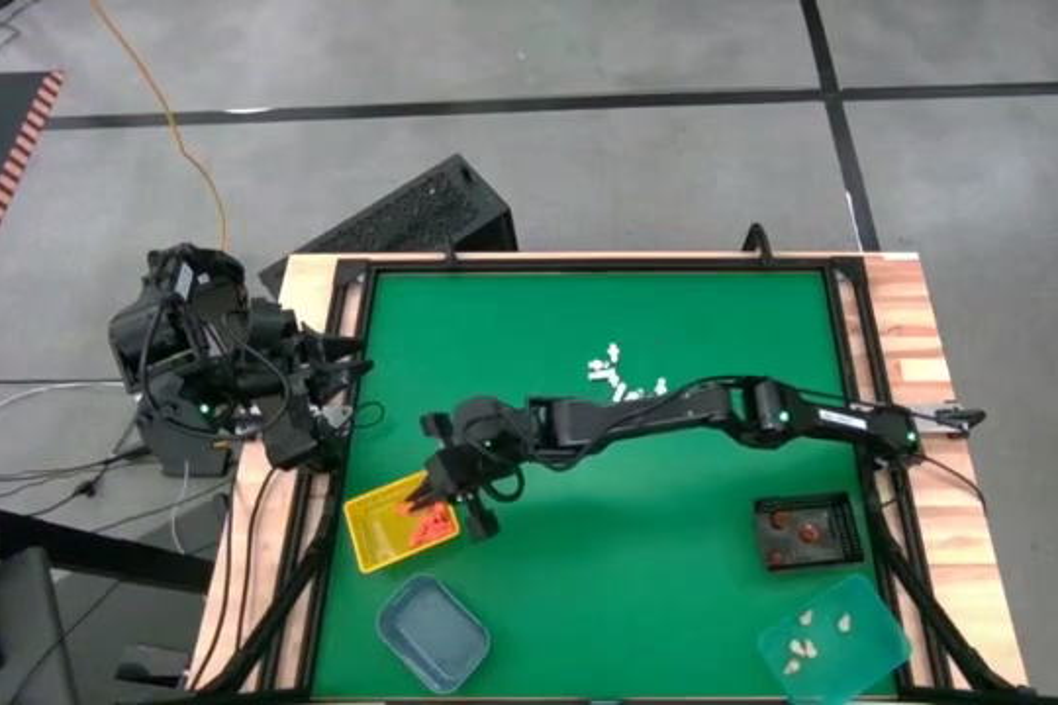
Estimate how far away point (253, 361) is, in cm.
67.4
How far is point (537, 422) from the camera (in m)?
0.76
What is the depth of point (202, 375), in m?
0.67
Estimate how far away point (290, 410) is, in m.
0.65
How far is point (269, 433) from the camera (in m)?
0.89
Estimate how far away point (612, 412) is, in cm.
76.2
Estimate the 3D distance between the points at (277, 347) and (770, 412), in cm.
58.6
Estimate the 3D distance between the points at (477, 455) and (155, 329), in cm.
36.7
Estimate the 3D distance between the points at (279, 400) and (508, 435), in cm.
24.3
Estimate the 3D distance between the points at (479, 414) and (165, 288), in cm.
37.7
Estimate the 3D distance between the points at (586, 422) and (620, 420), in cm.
4.0
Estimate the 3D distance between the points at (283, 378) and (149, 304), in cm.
16.0
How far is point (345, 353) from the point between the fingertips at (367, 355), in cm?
3.5
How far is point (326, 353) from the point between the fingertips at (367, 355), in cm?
5.4
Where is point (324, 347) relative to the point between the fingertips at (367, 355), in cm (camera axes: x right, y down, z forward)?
-5.3, -0.9, 0.3
